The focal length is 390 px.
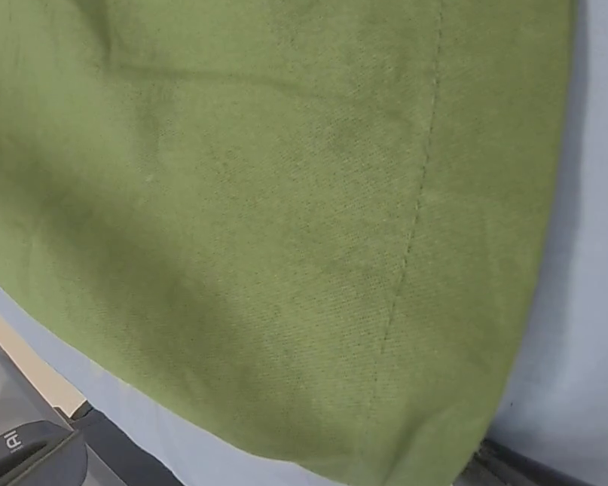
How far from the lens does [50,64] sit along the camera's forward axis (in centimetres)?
11.8

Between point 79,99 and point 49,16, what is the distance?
4.4 centimetres

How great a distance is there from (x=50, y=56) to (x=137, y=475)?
0.824ft

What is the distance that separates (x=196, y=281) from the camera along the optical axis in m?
0.102

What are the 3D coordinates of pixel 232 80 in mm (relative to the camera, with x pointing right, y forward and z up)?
(-17, 90, 40)

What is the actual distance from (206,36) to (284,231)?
5.4cm

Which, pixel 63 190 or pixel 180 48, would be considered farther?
pixel 63 190

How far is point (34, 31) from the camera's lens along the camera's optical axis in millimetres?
121

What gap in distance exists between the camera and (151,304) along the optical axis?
102 millimetres

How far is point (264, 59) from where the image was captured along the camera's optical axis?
3.36 inches

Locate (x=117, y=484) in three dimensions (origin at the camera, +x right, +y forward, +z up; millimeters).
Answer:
(-106, 187, -141)

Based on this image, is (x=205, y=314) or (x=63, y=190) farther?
(x=63, y=190)

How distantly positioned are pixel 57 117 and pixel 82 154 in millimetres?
22

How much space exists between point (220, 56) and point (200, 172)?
3.0cm

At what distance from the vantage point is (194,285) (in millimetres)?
102

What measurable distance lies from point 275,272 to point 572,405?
0.230 feet

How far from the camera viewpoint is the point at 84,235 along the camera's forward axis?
4.44 inches

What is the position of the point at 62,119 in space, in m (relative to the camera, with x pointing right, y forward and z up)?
(-0.084, 0.118, 0.044)

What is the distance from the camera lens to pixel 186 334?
9.9 centimetres

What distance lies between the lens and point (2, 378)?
0.868 ft
